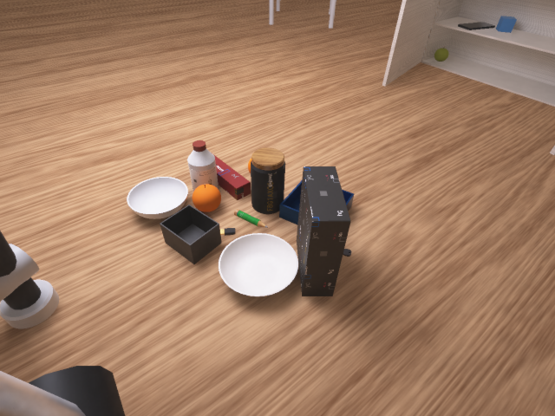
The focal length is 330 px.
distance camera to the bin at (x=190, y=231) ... 74.9 cm
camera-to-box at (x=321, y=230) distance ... 51.5 cm
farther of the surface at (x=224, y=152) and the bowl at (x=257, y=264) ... the surface at (x=224, y=152)
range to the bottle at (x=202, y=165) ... 78.0 cm
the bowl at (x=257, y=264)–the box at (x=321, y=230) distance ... 21.6 cm
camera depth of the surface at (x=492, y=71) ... 157.0 cm
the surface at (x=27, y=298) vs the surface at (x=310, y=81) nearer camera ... the surface at (x=27, y=298)
